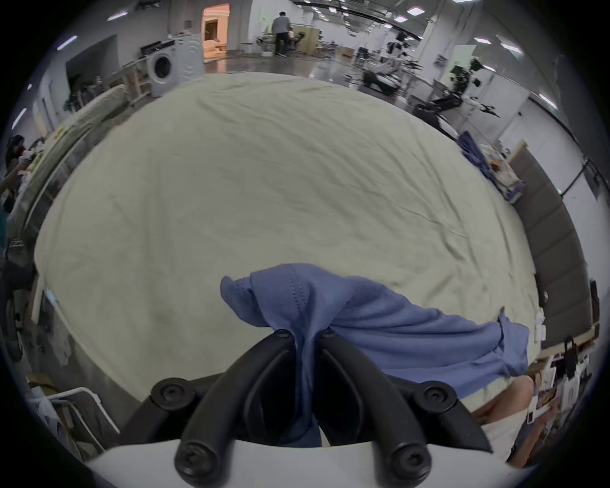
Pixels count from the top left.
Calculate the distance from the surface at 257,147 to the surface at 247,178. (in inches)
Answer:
I get 3.5in.
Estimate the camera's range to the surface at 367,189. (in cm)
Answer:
About 29.6cm.
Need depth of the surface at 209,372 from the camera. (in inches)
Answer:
I'd estimate 5.3in.
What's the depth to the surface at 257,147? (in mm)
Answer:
Around 305mm.
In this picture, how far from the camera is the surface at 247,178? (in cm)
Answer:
Approximately 26.5cm.
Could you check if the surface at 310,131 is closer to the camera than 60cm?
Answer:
Yes.
